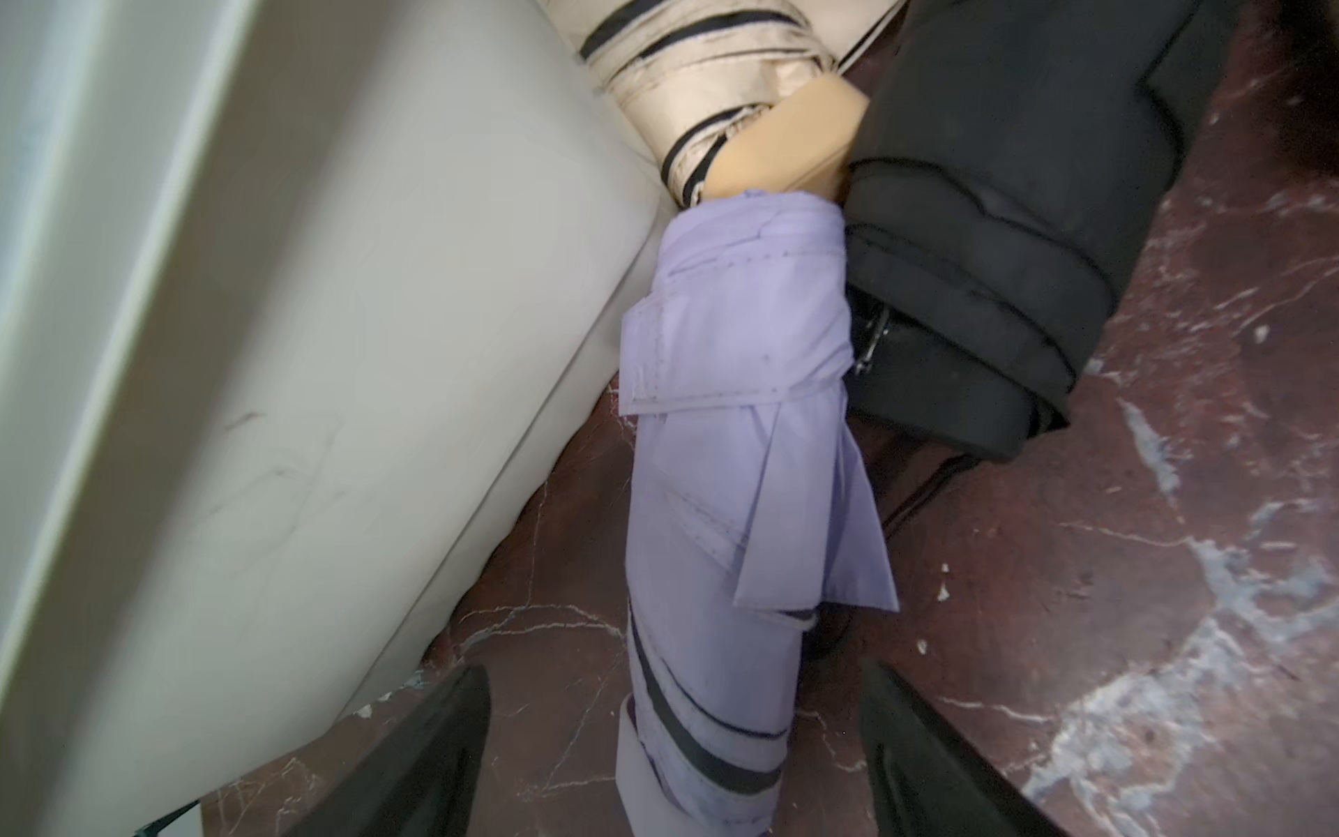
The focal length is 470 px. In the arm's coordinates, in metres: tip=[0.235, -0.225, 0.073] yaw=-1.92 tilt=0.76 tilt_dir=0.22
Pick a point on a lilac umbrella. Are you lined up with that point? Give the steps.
Lilac umbrella: at (731, 434)
Going straight down, the gripper lands at: (695, 662)
Gap right in the image ≈ 0.013 m
Gap up in the image ≈ 0.047 m
Image right, in the arm's axes = (cos(yaw), sin(yaw)) = (cos(-1.92), sin(-1.92)) = (-0.342, -0.940)
Image up, in the arm's axes = (-sin(yaw), cos(yaw)) = (0.940, -0.342)
Move = gap right × image right + gap up × image up = 0.013 × (-0.342, -0.940) + 0.047 × (0.940, -0.342) = (0.040, -0.028) m
New position = tip + move = (0.235, -0.225) + (0.040, -0.028) = (0.275, -0.253) m
Length of the move = √(0.040² + (-0.028)²) = 0.049 m
Lined up (within 0.02 m)? 0.049 ≥ 0.02, so no
